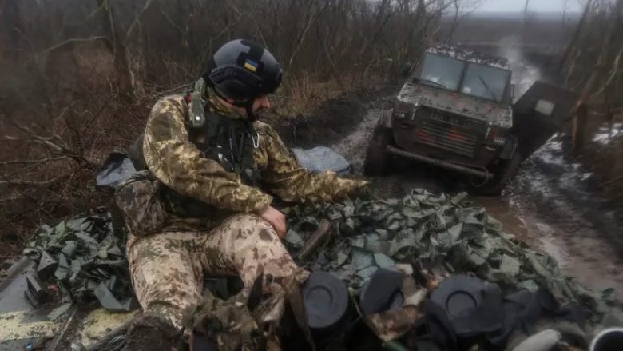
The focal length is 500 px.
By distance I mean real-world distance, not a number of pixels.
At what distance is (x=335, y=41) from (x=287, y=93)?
5.78 metres

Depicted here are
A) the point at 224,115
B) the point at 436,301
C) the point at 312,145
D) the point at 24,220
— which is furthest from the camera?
the point at 312,145

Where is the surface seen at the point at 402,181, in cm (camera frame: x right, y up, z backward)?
(138, -9, -766)

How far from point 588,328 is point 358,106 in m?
10.8

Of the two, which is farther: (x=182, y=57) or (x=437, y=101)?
(x=182, y=57)

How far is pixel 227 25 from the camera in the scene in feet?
50.0

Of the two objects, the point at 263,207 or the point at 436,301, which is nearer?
the point at 436,301

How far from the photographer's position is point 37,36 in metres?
20.6

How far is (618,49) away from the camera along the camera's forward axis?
560 inches

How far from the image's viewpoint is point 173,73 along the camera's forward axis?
12414 millimetres

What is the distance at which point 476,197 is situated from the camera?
300 inches

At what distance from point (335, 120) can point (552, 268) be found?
8.11 metres

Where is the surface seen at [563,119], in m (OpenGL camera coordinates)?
(3.89, 0.86, -7.74)

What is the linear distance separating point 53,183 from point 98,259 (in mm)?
2439

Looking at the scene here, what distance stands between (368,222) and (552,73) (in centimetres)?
2640

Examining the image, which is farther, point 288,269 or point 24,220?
point 24,220

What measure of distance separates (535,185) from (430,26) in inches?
680

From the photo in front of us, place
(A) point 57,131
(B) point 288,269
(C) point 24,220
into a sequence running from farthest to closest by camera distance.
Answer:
(A) point 57,131 > (C) point 24,220 > (B) point 288,269

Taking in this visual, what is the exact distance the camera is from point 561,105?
7703 millimetres

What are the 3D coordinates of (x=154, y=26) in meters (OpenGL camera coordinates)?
(-5.74, 5.43, -18.36)

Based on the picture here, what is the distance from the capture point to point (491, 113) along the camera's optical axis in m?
7.06

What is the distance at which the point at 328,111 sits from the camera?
36.3 ft

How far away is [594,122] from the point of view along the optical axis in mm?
10523
